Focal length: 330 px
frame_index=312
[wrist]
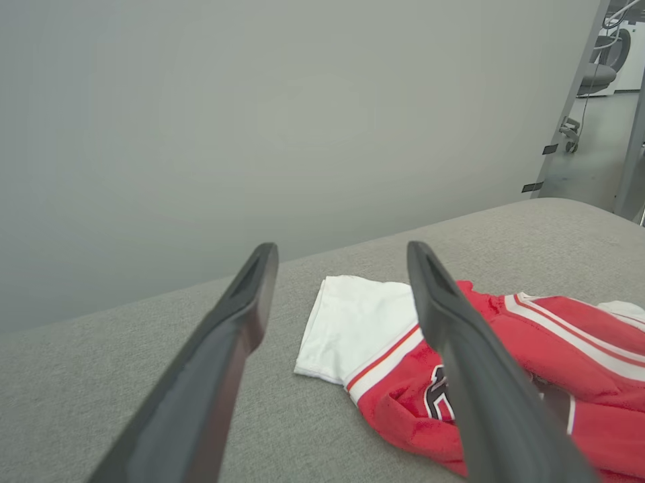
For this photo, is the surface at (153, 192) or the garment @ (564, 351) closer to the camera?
the garment @ (564, 351)

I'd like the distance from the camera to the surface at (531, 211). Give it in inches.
around 20.5 inches

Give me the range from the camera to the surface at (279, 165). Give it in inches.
around 21.3 inches

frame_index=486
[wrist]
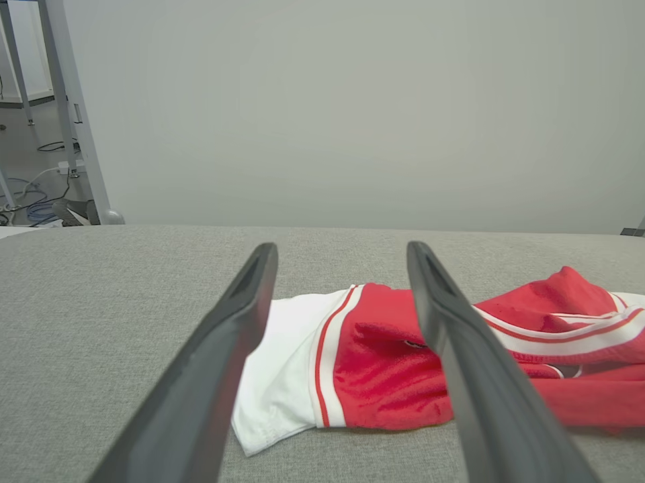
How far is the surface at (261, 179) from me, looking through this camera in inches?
around 25.8 inches

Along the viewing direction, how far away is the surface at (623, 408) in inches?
around 8.1 inches

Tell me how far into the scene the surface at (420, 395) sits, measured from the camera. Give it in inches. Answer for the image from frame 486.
around 8.8 inches

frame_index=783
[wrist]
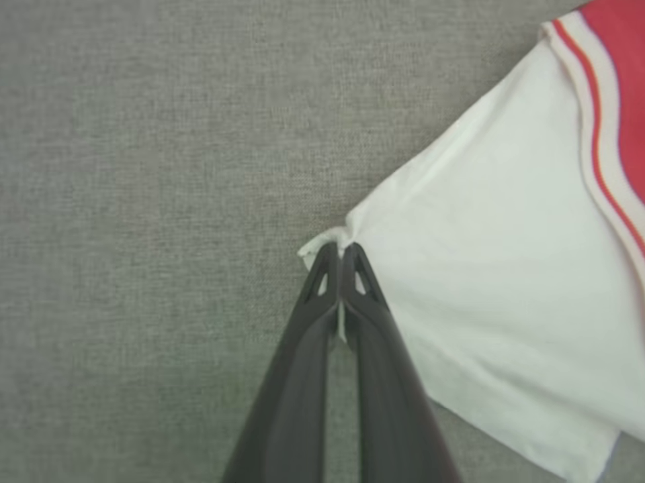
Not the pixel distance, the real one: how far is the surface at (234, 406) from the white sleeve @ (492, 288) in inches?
around 4.0 inches

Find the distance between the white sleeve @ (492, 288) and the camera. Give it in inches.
around 4.6 inches

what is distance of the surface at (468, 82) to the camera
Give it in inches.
around 4.9 inches

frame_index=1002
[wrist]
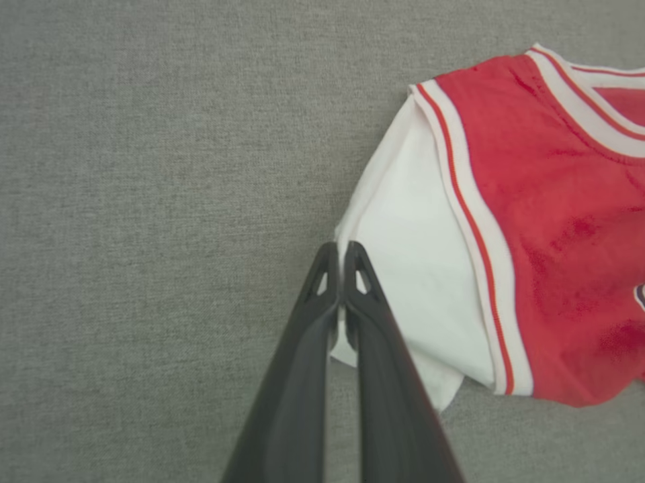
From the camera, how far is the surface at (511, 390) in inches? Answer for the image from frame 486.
around 2.3 inches

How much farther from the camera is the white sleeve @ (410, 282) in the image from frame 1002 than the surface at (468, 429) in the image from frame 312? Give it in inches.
3.6 inches

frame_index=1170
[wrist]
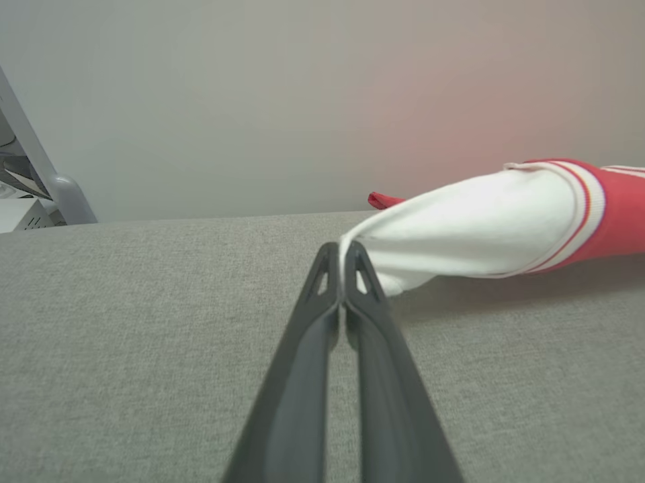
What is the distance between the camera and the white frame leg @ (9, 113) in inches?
around 15.9 inches

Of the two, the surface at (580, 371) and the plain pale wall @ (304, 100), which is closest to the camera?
the surface at (580, 371)

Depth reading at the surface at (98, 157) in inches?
around 18.0 inches

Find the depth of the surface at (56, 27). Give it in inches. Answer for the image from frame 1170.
around 13.4 inches

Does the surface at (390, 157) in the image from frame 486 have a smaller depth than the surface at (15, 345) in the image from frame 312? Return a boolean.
false

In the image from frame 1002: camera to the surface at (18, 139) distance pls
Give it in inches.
around 5.8 inches

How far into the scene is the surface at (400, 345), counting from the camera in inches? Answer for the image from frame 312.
around 10.6 inches

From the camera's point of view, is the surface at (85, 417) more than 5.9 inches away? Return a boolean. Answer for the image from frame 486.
true

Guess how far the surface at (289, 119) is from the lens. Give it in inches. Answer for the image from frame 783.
around 4.8 inches

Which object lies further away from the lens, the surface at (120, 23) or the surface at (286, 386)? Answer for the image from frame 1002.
the surface at (120, 23)

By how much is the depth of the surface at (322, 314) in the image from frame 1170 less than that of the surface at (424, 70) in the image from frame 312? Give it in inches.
17.7 inches

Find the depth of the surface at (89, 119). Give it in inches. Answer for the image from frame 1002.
around 6.0 inches

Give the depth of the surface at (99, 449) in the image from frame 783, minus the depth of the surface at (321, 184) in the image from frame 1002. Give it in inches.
-1.7 inches

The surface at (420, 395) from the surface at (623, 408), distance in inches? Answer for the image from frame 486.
around 5.2 inches

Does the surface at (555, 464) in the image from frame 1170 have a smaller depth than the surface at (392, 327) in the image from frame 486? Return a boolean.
true

